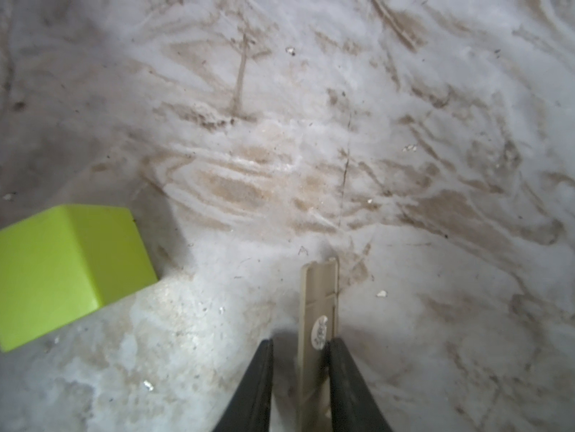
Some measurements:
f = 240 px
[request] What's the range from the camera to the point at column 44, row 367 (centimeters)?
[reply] It's roughly 10.1 cm from the lens.
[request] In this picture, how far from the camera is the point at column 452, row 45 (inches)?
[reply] Estimated at 4.0 in.
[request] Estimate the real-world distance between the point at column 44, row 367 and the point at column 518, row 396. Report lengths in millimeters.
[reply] About 193 mm, straight-line.
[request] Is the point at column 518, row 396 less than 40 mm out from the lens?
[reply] no
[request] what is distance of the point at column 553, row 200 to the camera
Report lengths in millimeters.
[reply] Estimated at 100 mm.
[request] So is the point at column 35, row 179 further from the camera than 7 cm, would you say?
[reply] yes
